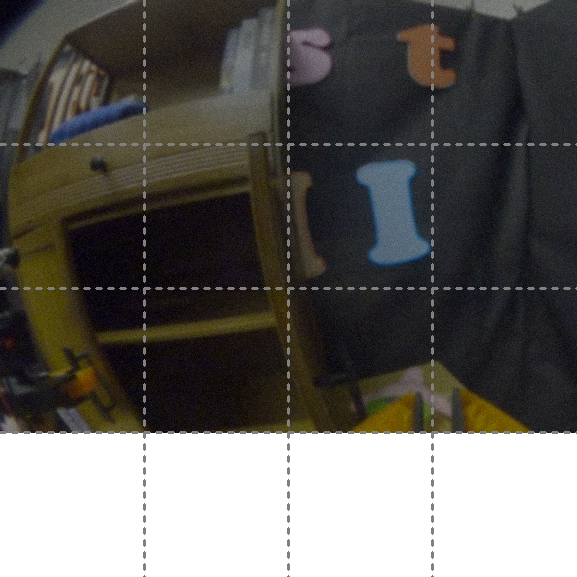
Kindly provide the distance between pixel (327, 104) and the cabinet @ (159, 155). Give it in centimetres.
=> 57.5
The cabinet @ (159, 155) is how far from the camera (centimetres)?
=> 47.0
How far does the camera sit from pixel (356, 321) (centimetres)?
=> 84.5
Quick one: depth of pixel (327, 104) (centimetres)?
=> 89.8
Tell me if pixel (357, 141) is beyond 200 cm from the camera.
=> No
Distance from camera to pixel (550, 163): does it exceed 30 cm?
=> Yes
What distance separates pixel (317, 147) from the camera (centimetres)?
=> 88.6
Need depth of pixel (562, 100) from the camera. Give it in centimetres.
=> 64.7
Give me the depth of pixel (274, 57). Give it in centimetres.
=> 53.0
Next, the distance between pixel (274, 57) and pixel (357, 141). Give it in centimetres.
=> 42.9
